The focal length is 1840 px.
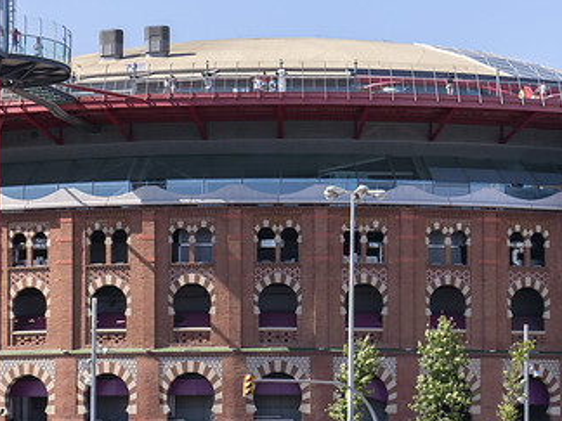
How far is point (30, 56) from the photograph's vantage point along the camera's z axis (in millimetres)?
78962

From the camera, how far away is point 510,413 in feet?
259

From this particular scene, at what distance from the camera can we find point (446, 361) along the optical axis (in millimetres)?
77805

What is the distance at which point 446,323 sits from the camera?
78.5m

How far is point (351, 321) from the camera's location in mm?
65669

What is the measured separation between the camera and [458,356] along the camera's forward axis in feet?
256

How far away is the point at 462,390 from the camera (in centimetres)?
7789
